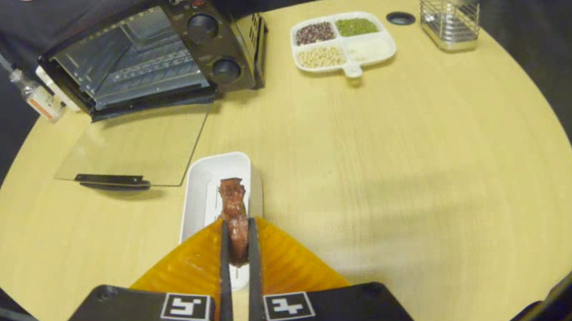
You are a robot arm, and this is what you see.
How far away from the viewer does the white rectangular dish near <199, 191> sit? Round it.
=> 28 centimeters.
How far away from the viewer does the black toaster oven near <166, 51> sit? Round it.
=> 44 centimeters.
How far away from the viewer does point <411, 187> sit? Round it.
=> 26 centimeters.
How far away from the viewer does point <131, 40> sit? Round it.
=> 49 centimeters.
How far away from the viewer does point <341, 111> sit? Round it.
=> 33 centimeters.
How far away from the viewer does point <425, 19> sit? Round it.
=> 35 centimeters.
